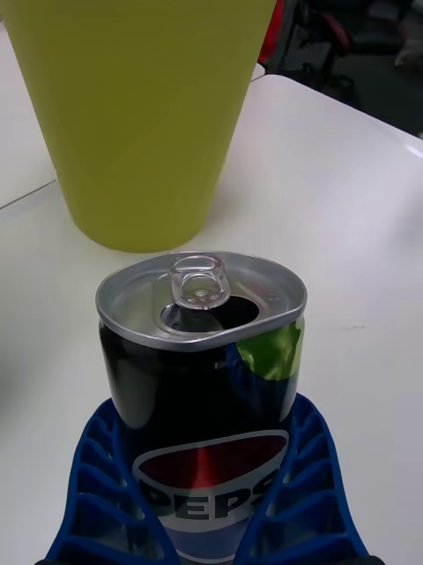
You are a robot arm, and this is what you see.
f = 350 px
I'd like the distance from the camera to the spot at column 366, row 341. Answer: 13.4 inches
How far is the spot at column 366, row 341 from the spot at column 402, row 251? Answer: 6.1 inches
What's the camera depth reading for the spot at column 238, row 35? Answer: 8.4 inches
